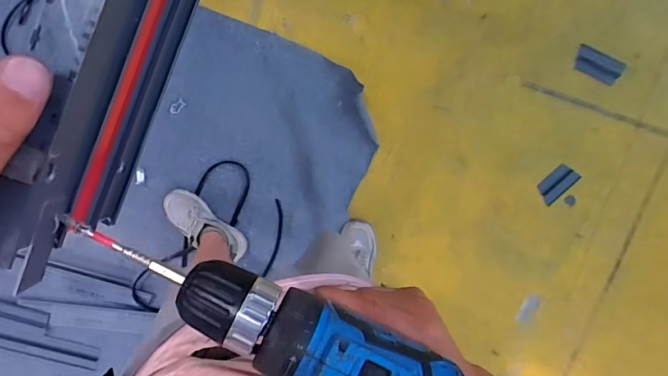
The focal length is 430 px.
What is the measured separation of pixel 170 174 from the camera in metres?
1.264

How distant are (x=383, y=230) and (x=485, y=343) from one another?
1.553 feet

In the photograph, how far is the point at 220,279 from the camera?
0.221 meters

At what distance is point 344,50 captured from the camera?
4.025ft

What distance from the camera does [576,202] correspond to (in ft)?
4.131

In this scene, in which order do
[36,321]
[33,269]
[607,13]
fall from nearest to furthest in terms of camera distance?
1. [33,269]
2. [607,13]
3. [36,321]

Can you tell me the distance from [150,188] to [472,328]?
105.2 centimetres

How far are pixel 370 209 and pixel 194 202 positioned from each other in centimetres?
51.8

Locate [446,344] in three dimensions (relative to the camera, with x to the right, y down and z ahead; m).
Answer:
(0.071, 0.098, 0.272)

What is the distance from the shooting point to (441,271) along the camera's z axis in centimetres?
130.7

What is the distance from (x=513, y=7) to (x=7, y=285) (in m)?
1.684

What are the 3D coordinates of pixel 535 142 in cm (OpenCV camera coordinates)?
(56.9, -12.7, 122.3)

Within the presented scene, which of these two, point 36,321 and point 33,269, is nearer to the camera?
point 33,269

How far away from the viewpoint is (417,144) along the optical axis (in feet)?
4.184

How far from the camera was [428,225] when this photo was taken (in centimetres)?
130.3

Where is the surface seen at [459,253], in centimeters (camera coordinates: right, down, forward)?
(37.2, 19.6, 128.6)

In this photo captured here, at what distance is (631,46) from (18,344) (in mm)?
2023

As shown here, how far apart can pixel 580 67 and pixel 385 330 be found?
1.223 meters

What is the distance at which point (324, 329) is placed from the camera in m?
0.214

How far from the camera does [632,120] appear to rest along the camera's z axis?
3.838ft

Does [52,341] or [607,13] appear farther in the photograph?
[52,341]

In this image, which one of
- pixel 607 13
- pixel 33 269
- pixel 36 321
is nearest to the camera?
pixel 33 269

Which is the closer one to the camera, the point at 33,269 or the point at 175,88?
the point at 33,269
